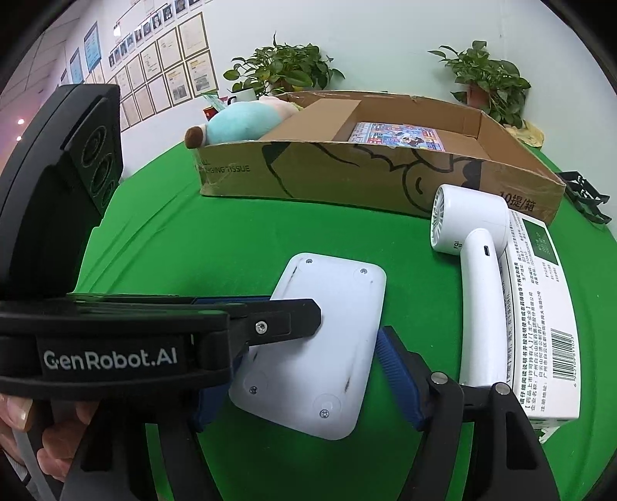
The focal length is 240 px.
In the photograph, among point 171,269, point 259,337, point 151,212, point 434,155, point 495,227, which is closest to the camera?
point 259,337

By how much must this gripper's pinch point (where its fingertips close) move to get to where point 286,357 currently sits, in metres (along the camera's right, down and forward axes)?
(-0.014, 0.011, -0.013)

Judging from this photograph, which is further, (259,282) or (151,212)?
(151,212)

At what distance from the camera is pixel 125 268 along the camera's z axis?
0.215 m

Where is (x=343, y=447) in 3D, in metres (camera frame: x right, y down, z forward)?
(0.018, 0.097, 0.099)

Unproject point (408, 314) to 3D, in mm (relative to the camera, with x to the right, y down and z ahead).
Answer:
(66, 33, 148)

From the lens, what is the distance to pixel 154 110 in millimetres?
1314

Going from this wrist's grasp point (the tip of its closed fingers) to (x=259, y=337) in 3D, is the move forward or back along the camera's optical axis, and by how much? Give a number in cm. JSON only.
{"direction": "back", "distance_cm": 3.7}

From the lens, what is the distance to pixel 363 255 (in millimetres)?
188

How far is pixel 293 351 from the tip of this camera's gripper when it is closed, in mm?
17

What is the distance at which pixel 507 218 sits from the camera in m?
0.128

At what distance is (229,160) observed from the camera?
22.6cm

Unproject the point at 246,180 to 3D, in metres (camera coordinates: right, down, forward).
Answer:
(-0.070, -0.093, 0.243)

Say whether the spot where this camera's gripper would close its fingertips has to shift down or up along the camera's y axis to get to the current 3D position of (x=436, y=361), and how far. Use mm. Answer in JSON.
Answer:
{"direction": "down", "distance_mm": 22}

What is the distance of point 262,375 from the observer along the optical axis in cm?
11.3

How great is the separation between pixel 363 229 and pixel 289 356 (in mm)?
134

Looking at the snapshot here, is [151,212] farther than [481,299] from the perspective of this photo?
Yes

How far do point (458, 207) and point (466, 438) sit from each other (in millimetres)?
154

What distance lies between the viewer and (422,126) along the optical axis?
1.316 ft

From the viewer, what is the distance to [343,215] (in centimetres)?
22.4

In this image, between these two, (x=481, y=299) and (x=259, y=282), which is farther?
(x=259, y=282)

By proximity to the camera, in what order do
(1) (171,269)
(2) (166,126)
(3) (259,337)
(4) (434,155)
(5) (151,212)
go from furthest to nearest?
(2) (166,126) → (5) (151,212) → (1) (171,269) → (4) (434,155) → (3) (259,337)

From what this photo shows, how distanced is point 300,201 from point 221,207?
96mm

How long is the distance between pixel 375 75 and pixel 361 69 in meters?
0.079

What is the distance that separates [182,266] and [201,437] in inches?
6.05

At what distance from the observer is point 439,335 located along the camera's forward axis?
0.134 meters

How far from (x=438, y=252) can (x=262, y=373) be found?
0.164m
